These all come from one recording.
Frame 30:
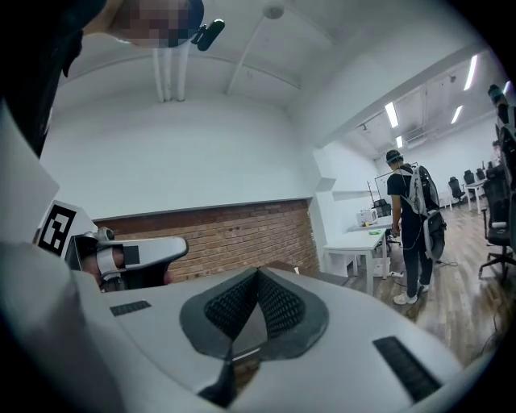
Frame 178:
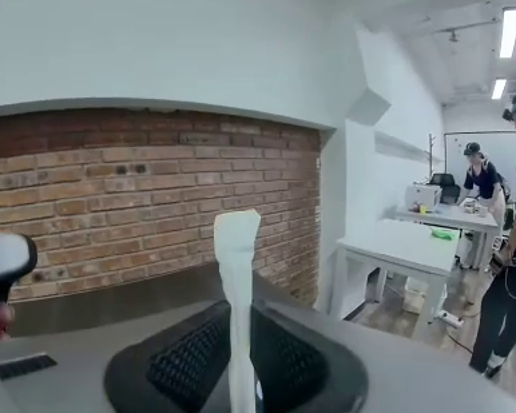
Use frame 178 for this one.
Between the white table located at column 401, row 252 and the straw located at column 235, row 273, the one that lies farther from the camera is the white table.
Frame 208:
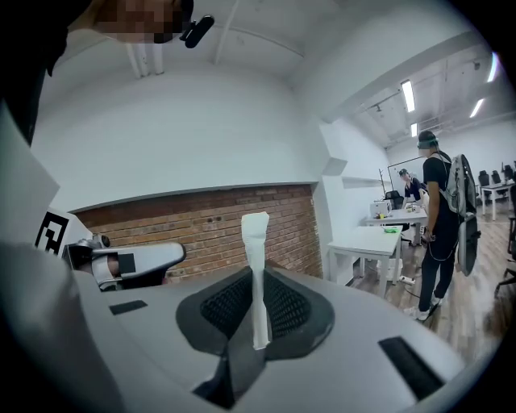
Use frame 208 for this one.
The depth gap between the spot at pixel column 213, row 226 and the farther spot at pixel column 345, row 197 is 15.9 in.
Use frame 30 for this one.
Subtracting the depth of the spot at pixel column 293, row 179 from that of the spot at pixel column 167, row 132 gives -20.4 in.
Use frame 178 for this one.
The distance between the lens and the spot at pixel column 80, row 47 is 14.4 in.
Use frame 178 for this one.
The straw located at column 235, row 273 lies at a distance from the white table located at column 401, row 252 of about 40.9 in.
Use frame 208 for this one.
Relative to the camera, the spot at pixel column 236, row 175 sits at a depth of 33.0 in.
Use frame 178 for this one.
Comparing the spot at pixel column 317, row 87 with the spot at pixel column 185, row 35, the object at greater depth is the spot at pixel column 317, row 87.
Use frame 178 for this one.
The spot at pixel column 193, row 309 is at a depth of 21.4 in.
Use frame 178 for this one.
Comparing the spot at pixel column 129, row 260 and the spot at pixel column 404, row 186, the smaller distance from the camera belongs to the spot at pixel column 129, row 260.
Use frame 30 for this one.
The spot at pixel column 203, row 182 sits 37.7 in from the camera.
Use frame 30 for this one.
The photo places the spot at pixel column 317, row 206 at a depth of 57.6 in.
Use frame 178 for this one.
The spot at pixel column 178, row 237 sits 29.8 in from the camera.
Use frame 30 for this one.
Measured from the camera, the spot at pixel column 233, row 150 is 45.2 in away.
